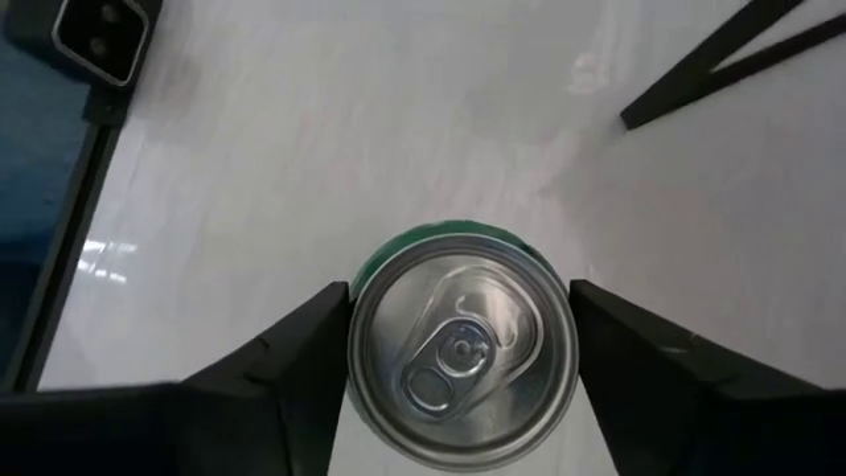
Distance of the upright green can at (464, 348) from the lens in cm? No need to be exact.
9
